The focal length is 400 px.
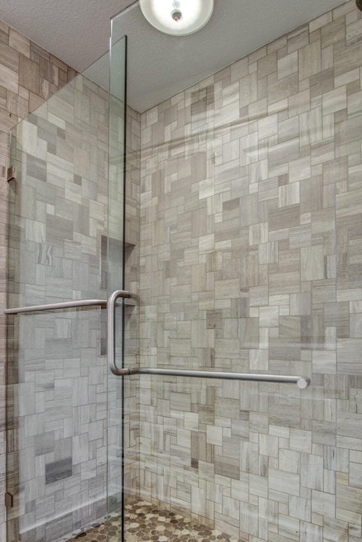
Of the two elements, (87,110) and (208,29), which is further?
(87,110)

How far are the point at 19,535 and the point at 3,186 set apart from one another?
4.96ft

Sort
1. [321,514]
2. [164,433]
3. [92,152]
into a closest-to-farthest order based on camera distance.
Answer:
[321,514]
[164,433]
[92,152]

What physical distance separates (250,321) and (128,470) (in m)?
0.58

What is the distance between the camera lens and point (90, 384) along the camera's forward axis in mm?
1516

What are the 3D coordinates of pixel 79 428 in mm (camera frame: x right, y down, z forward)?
(-393, 610, 1526)

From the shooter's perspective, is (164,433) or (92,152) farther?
(92,152)

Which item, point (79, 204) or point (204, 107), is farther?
point (79, 204)

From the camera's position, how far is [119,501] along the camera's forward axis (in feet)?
3.77

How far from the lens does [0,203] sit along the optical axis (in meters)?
1.81

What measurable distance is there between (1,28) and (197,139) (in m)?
1.37

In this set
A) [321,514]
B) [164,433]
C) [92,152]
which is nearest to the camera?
[321,514]

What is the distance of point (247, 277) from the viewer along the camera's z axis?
1021 millimetres

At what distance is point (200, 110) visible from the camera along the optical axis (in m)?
1.14

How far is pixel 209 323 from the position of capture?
107 centimetres

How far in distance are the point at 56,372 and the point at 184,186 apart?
95 centimetres

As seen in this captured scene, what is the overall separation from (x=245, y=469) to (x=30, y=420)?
105 centimetres

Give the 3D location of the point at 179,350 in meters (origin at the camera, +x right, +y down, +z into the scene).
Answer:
(0.00, 0.22, 1.12)

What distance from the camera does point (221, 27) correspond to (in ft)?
3.80

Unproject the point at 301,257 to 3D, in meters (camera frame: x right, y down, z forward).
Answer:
(0.28, -0.03, 0.96)

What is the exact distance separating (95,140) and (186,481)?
4.10 ft

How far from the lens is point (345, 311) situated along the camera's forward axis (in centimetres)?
90

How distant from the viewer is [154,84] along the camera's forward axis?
1.21 metres
